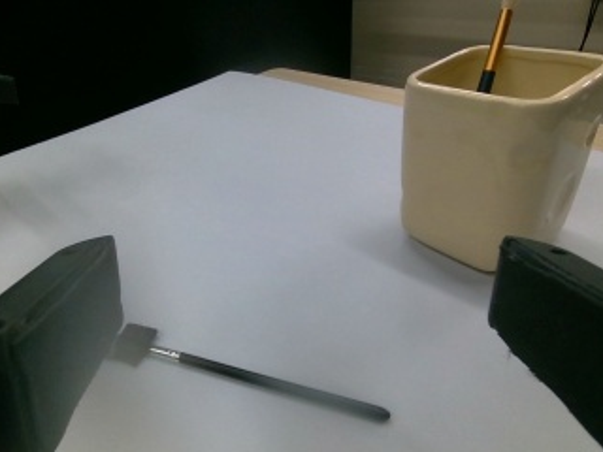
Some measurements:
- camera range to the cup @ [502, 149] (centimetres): 19.6
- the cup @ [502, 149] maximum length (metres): 0.135
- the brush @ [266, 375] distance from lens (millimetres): 215
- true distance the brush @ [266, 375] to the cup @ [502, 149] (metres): 0.163
